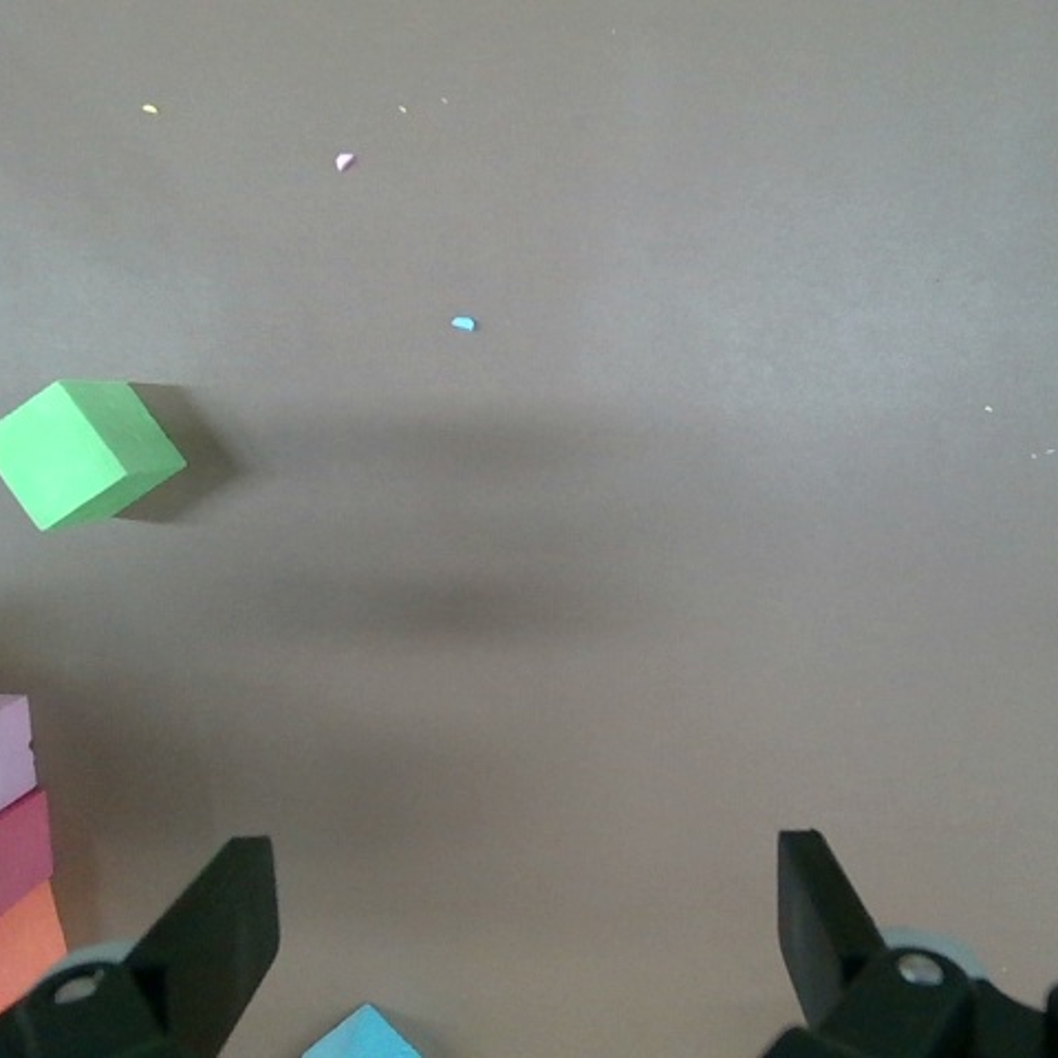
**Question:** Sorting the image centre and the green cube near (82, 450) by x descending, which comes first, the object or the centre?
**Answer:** the centre

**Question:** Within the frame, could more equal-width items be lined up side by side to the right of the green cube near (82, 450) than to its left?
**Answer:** yes

